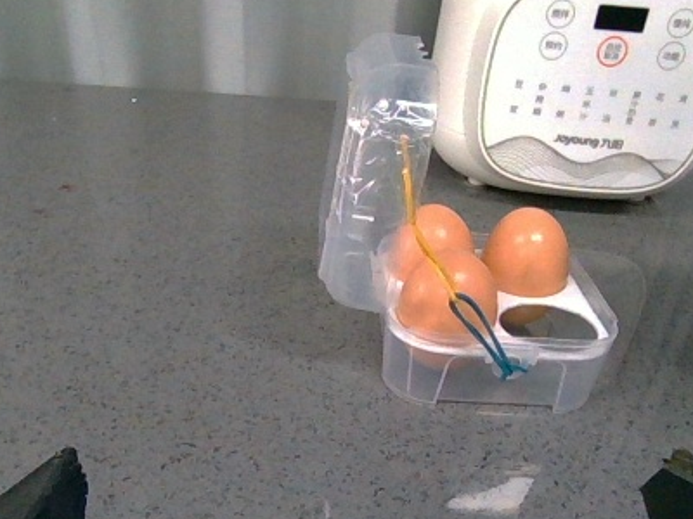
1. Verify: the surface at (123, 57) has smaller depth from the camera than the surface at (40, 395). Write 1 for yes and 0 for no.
0
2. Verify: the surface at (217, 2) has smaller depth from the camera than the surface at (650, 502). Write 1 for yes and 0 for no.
0
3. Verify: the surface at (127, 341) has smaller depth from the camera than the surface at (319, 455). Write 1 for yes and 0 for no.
0
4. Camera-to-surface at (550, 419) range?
around 30.1 cm
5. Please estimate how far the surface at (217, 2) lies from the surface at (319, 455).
around 58.4 cm
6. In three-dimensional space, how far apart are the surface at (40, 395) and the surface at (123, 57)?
around 54.7 cm
